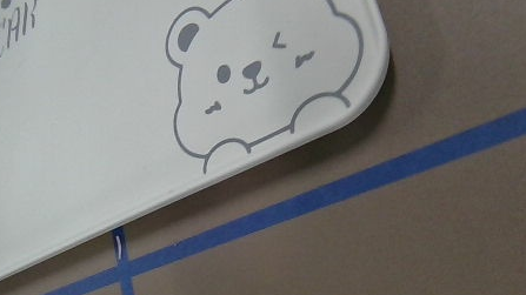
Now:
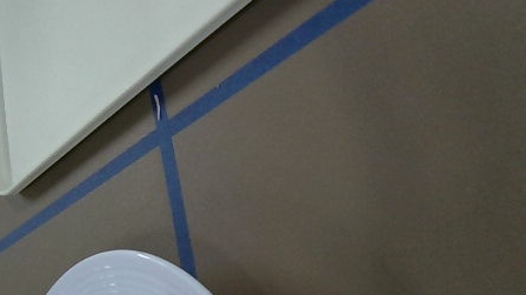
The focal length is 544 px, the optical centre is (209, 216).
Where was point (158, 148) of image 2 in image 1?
[118, 284]
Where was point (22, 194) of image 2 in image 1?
out of view
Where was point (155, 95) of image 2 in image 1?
[117, 236]
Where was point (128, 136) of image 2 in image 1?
[90, 266]
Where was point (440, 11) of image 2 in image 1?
[356, 240]
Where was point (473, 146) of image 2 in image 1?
out of view
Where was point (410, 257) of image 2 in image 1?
out of view
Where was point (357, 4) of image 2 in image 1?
[293, 213]
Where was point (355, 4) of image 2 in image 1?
[292, 213]
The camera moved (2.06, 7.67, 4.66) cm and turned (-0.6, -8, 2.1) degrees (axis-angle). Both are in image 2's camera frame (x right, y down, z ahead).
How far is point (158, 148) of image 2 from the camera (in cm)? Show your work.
Same point in image 1: (118, 284)
Lens distortion: small
Corrected for the turn = (118, 284) rotated by (0.6, 8, -2.1) degrees = (197, 279)
Disparity in y = 279 - 148 = 131 px
Pixels from centre = 279 - 216 = 63 px
Depth = (focal length * move down - pixels from centre * move ahead) / disparity = (544 * 7.67 - 63 * 4.66) / 131 = (4172.48 - 293.58) / 131 = 3878.9 / 131 = 29.6 cm
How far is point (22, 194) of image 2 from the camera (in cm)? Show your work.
Same point in image 1: out of view, so can't triangulate
Depth ~ 41.2 cm
